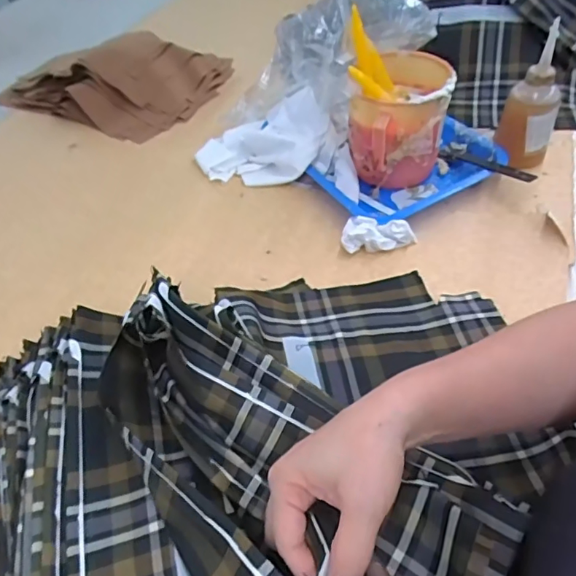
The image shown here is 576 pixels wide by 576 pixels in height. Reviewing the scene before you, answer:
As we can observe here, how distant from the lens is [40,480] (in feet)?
1.23

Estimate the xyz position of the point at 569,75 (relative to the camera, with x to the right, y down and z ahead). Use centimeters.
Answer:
(40.7, -30.7, 73.6)

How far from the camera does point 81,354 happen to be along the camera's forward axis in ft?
1.43

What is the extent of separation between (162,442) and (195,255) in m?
0.25

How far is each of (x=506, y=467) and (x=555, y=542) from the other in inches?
4.75

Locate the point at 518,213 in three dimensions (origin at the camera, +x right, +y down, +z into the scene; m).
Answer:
(0.266, -0.085, 0.586)

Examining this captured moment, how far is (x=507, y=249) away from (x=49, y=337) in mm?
471

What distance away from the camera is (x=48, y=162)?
0.72m

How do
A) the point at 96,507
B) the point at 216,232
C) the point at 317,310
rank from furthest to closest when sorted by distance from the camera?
the point at 216,232 → the point at 317,310 → the point at 96,507

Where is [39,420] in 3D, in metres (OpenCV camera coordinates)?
(-0.201, 0.107, 0.411)

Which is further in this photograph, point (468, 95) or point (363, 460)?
point (468, 95)

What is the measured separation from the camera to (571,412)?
1.066 feet

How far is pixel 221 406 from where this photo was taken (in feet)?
1.21

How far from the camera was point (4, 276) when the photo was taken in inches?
23.10

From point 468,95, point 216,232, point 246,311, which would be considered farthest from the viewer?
point 468,95

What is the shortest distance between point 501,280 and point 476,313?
54 mm

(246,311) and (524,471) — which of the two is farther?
(246,311)

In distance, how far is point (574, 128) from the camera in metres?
0.70

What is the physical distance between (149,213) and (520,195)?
45.3 centimetres

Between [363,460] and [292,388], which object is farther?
[292,388]

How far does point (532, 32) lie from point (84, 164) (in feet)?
2.21

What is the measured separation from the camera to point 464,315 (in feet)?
1.64

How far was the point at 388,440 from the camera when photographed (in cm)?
29.2
